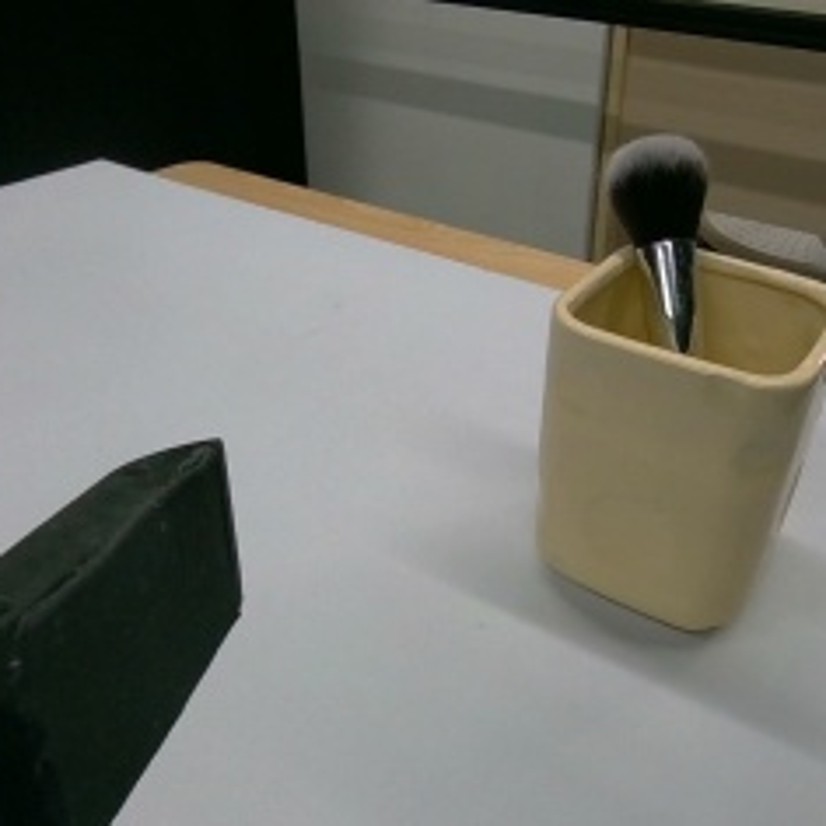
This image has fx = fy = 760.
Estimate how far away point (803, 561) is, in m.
0.300
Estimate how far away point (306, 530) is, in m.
0.304
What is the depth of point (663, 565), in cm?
24.6
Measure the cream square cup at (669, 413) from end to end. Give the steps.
Real size ≈ 12.5 cm
Edges: (613, 596), (717, 258)
Apparent size = √((717 − 613)² + (596 − 258)²) = 354 px
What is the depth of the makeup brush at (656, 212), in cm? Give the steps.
Real size ≈ 6.5 cm
Edges: (656, 134), (656, 327)
Apparent size = 327 − 134 = 193 px
Depth = focal length × real size / apparent size = 760 × 6.5 / 193 = 25.6 cm
